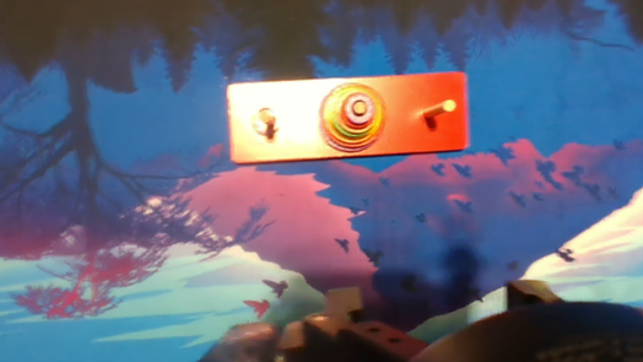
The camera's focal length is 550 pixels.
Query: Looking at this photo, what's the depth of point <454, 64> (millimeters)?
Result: Along the camera's viewing axis, point <454, 64> is 427mm out.
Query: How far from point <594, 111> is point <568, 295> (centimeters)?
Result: Taking depth into account, point <568, 295> and point <594, 111> are 14.7cm apart.
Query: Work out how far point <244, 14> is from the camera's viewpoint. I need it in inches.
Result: Point <244, 14> sits 16.5in from the camera.
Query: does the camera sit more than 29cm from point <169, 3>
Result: yes
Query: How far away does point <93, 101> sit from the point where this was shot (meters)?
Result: From where the picture was taken, point <93, 101> is about 0.415m away.
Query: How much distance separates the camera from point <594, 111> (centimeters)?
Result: The camera is separated from point <594, 111> by 43.4cm.
